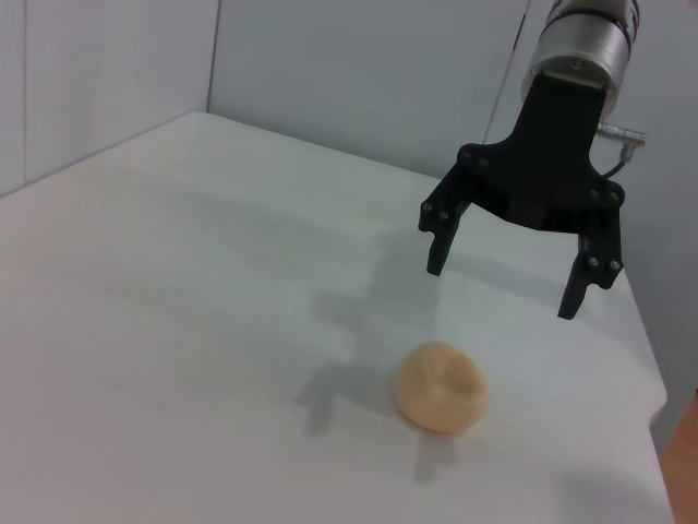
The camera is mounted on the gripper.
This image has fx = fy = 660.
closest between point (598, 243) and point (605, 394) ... point (598, 243)
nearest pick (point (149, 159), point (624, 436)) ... point (624, 436)
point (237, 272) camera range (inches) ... 22.1
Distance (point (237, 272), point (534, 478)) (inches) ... 11.1
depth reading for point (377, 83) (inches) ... 34.8
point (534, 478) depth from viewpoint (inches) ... 16.6
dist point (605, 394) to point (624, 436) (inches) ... 1.9
